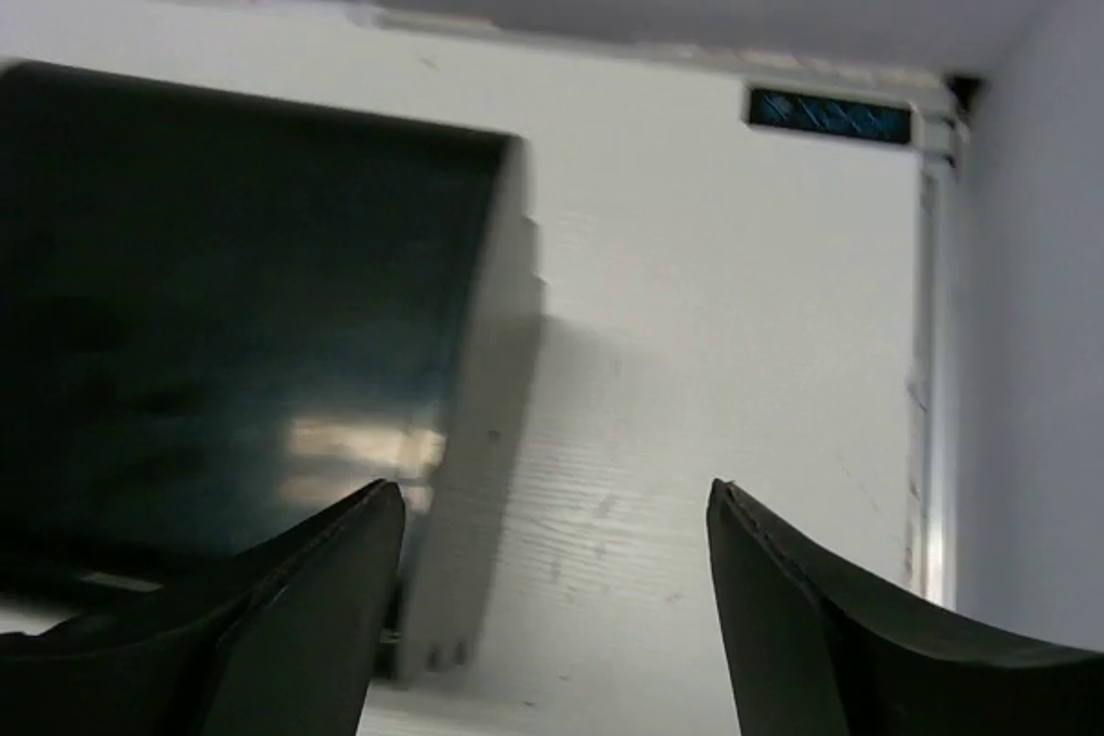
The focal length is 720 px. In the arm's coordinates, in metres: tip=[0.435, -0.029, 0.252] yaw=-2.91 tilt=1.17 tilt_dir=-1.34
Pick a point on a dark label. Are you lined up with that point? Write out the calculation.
Dark label: at (776, 108)
Spot straight below the gripper: (568, 579)
Error right in the image ≈ 0.129 m
Error up in the image ≈ 0.299 m
Image right, in the arm's axes = (cos(yaw), sin(yaw)) = (cos(-2.91), sin(-2.91)) = (-0.973, -0.230)
Image up, in the arm's axes = (-sin(yaw), cos(yaw)) = (0.230, -0.973)
Move = error right × image right + error up × image up = 0.129 × (-0.973, -0.230) + 0.299 × (0.230, -0.973) = (-0.057, -0.321) m
Target = tip + move = (0.435, -0.029) + (-0.057, -0.321) = (0.378, -0.350) m
Length of the move = √((-0.057)² + (-0.321)²) = 0.326 m
Lined up (within 0.02 m)? 0.326 ≥ 0.02, so no
